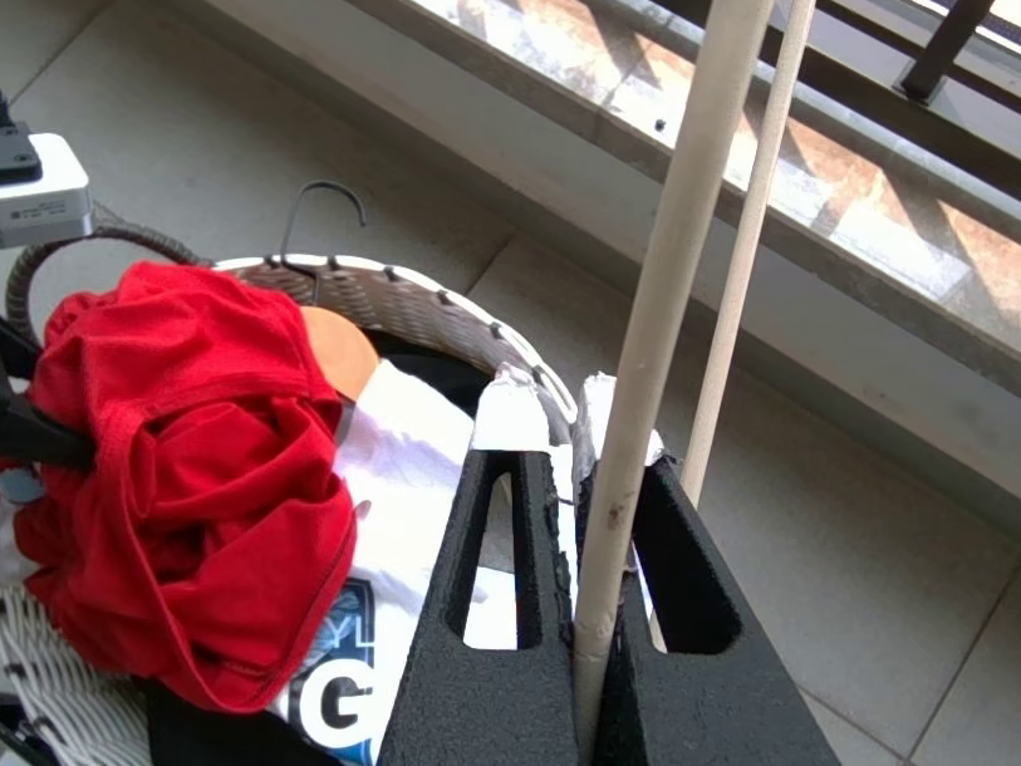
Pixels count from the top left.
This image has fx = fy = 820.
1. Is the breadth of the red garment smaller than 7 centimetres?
No
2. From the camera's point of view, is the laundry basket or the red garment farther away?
The laundry basket
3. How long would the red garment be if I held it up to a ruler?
23.3 centimetres
